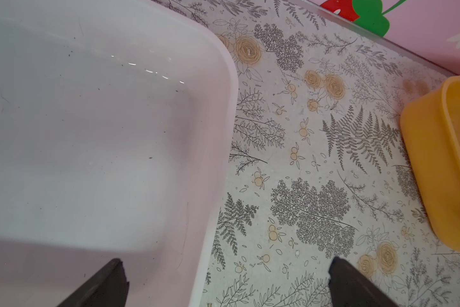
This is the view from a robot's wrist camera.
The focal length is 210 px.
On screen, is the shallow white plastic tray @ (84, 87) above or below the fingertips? above
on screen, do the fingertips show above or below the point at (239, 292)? above
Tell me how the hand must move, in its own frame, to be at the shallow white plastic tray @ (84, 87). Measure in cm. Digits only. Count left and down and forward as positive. (+14.5, -3.9, +15.1)
